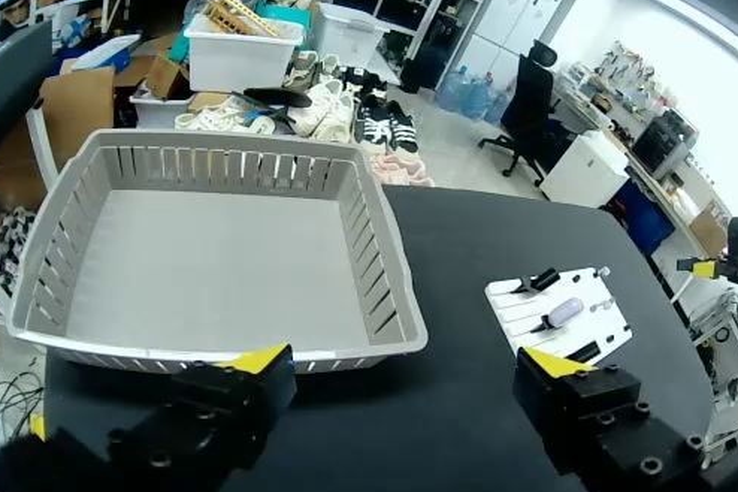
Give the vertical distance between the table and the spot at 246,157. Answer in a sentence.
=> It's 5.2 cm up.
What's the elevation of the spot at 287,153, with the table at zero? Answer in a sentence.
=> Its height is 6.0 cm.
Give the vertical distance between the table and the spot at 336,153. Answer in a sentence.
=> It's 6.8 cm up.
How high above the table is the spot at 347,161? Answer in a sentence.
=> Its height is 6.1 cm.
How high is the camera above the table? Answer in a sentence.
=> The camera is at 27.0 cm.
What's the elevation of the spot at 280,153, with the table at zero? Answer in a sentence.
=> Its height is 5.9 cm.
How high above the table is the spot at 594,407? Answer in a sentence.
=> It's 21.7 cm up.
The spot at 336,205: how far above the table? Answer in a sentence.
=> Its height is 0.0 cm.
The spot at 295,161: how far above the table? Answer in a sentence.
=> It's 5.3 cm up.
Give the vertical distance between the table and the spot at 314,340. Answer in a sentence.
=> Its height is 0.0 cm.
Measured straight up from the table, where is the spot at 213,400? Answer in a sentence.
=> Its height is 18.2 cm.
